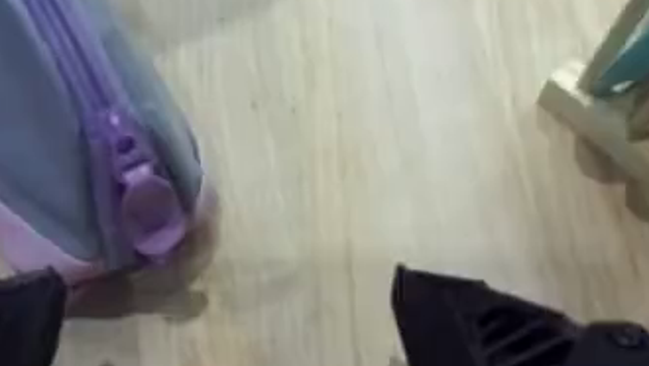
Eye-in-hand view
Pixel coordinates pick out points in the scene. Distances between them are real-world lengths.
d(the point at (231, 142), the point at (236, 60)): 4.5 cm
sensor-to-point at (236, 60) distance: 32.3 cm
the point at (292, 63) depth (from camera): 32.5 cm
